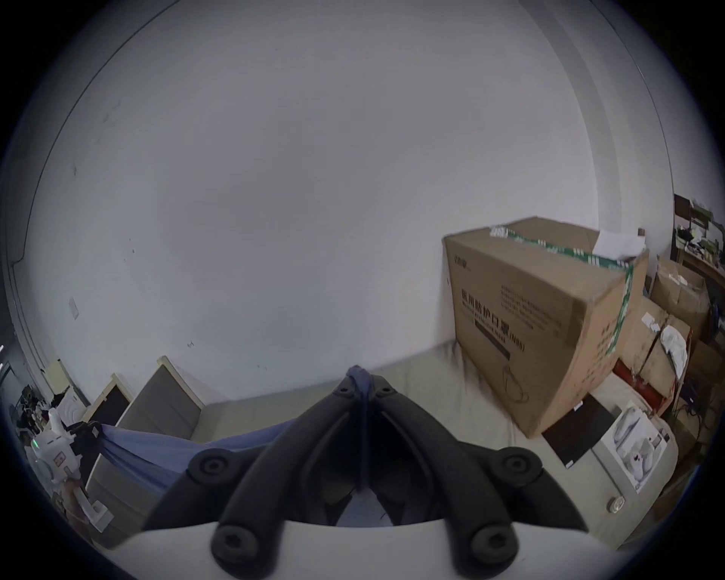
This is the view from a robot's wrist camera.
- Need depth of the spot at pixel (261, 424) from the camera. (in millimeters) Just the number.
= 761
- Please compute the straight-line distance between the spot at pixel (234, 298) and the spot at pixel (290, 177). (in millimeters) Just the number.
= 511
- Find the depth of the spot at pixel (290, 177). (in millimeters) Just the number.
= 635
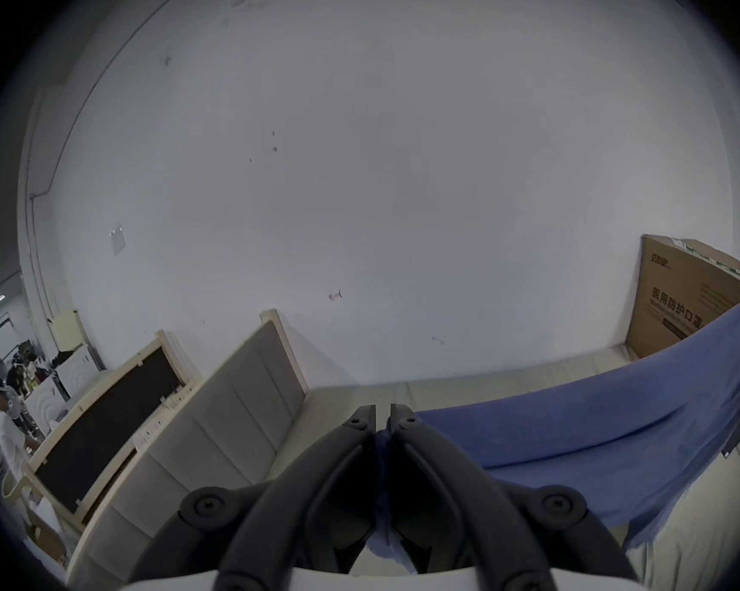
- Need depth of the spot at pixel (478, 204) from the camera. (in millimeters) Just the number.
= 647
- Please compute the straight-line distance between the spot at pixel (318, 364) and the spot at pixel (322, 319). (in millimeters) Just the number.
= 213
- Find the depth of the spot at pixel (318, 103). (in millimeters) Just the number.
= 605
